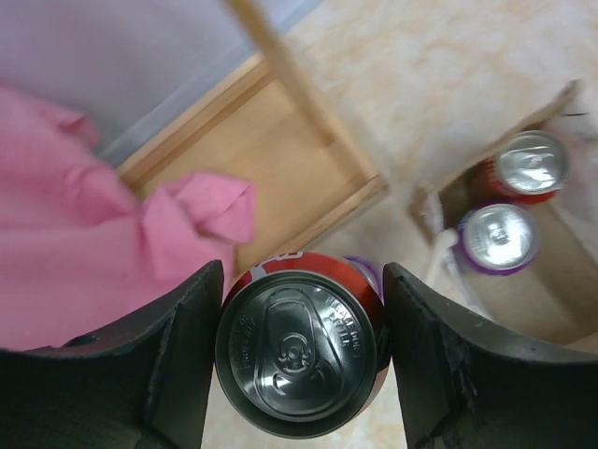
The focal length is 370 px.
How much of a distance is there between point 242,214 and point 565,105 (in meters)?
0.35

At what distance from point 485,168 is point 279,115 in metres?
0.27

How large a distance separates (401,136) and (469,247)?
7.55 inches

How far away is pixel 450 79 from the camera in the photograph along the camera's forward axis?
0.44m

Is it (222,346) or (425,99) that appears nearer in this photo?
(222,346)

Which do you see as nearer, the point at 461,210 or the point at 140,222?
the point at 461,210

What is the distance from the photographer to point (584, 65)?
399mm

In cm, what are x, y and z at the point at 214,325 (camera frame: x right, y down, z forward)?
(-3.1, 3.5, 12.6)

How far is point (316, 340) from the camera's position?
118 mm

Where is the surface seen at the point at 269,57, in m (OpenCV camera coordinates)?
(-0.025, -0.123, 0.268)

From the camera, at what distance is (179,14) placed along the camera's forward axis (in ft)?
1.44

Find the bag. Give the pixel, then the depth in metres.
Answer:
(551, 285), 0.381 metres

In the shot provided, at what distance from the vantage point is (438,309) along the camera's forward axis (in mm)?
95

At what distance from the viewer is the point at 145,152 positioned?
488 millimetres

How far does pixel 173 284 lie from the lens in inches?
17.42

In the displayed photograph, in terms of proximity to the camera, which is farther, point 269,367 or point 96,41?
point 96,41

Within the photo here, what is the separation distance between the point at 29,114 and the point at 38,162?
0.156 ft

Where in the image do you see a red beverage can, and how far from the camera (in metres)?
(301, 351), 0.118 metres

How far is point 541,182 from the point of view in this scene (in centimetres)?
29.5
